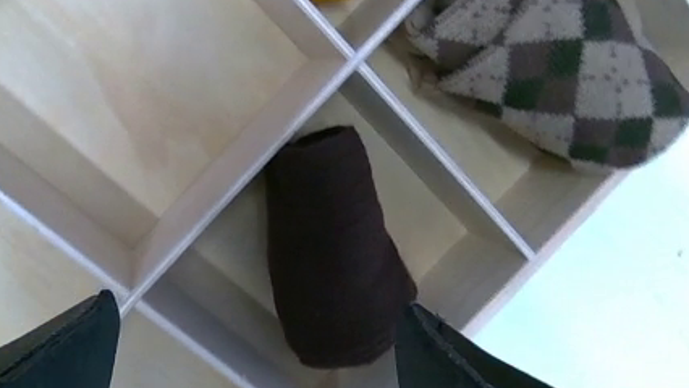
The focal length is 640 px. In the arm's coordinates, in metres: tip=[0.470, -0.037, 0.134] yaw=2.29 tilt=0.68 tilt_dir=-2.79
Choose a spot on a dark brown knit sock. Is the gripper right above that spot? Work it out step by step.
Dark brown knit sock: pixel (342, 283)
Where the gripper would land: (206, 238)
Error right in the image ≈ 0.047 m
Error up in the image ≈ -0.017 m
Image right, in the arm's axes = (cos(yaw), sin(yaw)) = (cos(2.29), sin(2.29)) = (-0.659, 0.752)
Image up, in the arm's axes = (-sin(yaw), cos(yaw)) = (-0.752, -0.659)
Move = error right × image right + error up × image up = 0.047 × (-0.659, 0.752) + (-0.017) × (-0.752, -0.659) = (-0.018, 0.047) m
Target = tip + move = (0.470, -0.037) + (-0.018, 0.047) = (0.452, 0.010) m
Distance to move = √((-0.018)² + 0.047²) = 0.050 m
Lined up (within 0.02 m)? 0.050 ≥ 0.02, so no
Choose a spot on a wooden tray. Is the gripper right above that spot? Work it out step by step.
Wooden tray: pixel (44, 63)
Where the gripper would land: (206, 238)
Error right in the image ≈ -0.051 m
Error up in the image ≈ 0.057 m
Image right, in the arm's axes = (cos(yaw), sin(yaw)) = (cos(2.29), sin(2.29)) = (-0.659, 0.752)
Image up, in the arm's axes = (-sin(yaw), cos(yaw)) = (-0.752, -0.659)
Move = error right × image right + error up × image up = -0.051 × (-0.659, 0.752) + 0.057 × (-0.752, -0.659) = (-0.009, -0.076) m
Target = tip + move = (0.470, -0.037) + (-0.009, -0.076) = (0.461, -0.113) m
Distance to move = √((-0.009)² + (-0.076)²) = 0.077 m
Lined up (within 0.02 m)? 0.077 ≥ 0.02, so no
